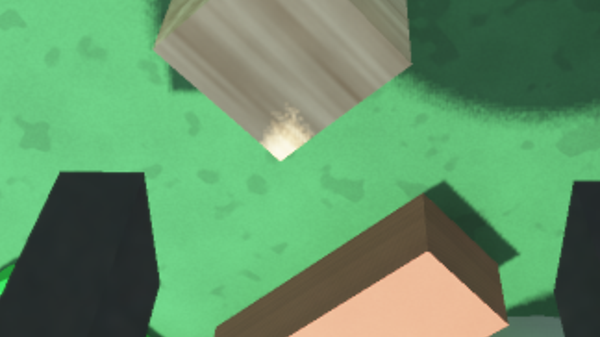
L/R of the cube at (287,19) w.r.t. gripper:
left
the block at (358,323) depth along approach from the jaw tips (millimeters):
28
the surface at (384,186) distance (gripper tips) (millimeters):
54
